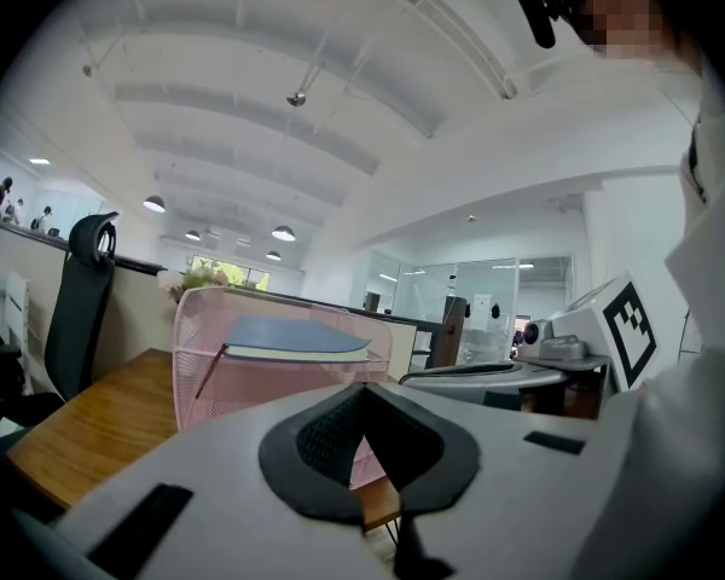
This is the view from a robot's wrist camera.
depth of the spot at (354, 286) 3537 millimeters
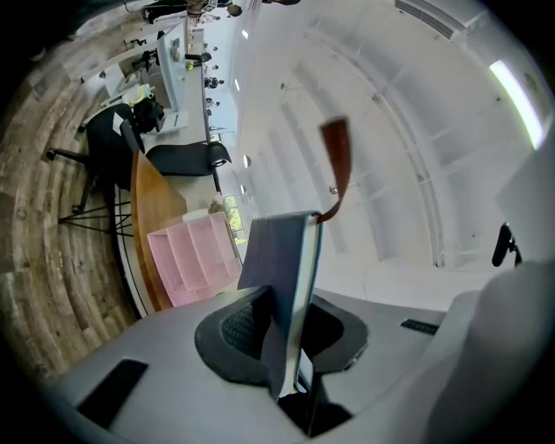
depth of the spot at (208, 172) 802 millimeters
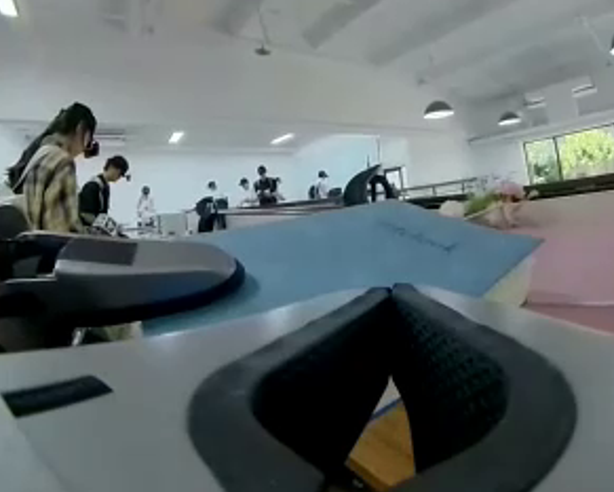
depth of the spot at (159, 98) 4112 millimeters
